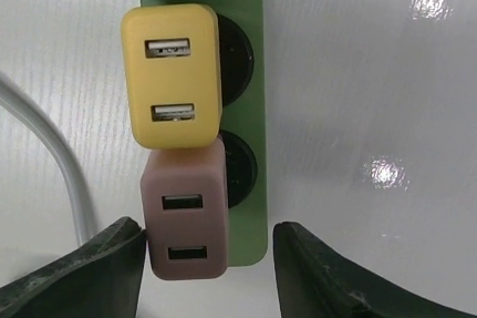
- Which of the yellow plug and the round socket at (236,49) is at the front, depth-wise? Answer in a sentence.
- In the depth comparison of the yellow plug and the round socket at (236,49), the closer one is the yellow plug.
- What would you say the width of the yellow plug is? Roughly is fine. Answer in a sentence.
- The real width of the yellow plug is roughly 3 cm.
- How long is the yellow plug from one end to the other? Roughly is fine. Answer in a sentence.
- The maximum extent of the yellow plug is roughly 4 cm.
